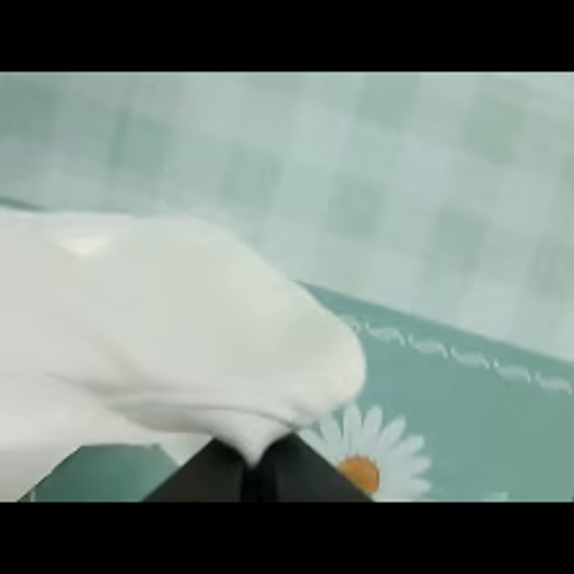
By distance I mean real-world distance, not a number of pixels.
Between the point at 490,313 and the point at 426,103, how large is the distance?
0.557 ft

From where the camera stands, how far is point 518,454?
1.588 feet

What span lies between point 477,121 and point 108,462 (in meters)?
0.388

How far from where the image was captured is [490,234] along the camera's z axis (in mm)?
458

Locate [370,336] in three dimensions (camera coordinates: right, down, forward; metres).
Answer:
(0.096, 0.014, 0.465)

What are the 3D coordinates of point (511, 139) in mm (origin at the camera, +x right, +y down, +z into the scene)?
(199, -137, 449)

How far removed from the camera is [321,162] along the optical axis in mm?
444

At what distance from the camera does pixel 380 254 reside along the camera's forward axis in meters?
0.456

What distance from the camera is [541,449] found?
484 millimetres

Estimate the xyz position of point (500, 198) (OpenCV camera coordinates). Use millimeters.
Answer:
(194, -93, 454)

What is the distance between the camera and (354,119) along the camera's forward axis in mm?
441

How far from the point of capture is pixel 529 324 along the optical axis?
0.469m

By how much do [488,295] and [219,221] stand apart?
220mm

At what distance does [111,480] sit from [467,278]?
32.5 cm

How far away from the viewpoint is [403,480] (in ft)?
1.586

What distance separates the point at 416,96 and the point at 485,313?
0.176 meters

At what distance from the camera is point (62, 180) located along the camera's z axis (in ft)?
1.433

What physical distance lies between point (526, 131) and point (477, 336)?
0.160m
